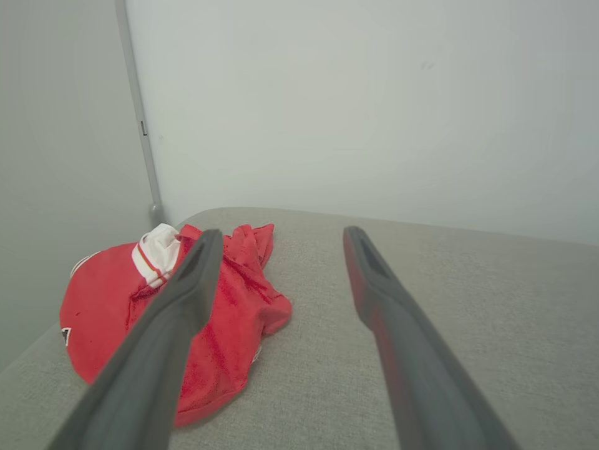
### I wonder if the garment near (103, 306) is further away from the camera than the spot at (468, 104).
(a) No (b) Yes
a

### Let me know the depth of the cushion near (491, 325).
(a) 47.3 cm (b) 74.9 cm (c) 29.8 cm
c

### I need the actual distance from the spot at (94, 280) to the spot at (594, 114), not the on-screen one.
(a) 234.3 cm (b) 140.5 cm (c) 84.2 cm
c

